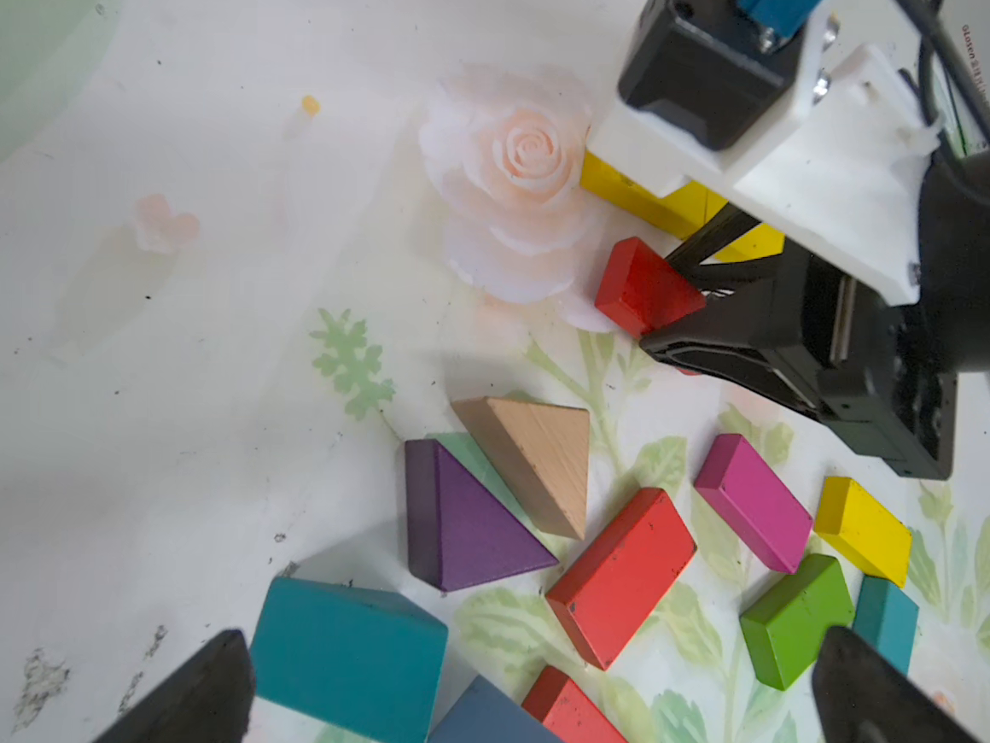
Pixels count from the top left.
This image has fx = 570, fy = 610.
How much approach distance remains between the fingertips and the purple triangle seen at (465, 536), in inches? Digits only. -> 2.6
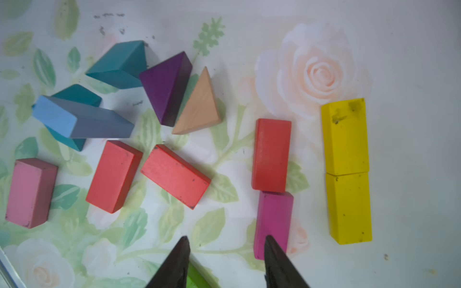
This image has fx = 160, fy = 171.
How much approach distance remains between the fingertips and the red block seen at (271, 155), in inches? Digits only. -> 2.6
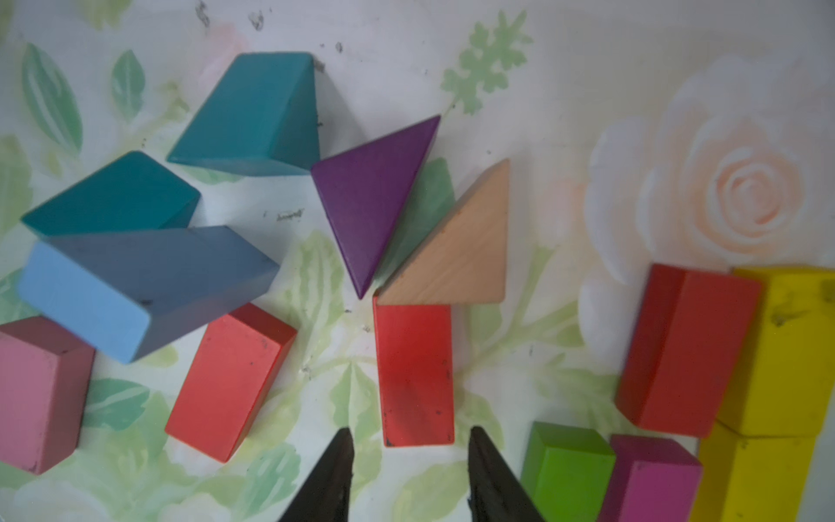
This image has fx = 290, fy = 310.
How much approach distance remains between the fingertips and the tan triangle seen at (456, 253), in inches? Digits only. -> 0.9
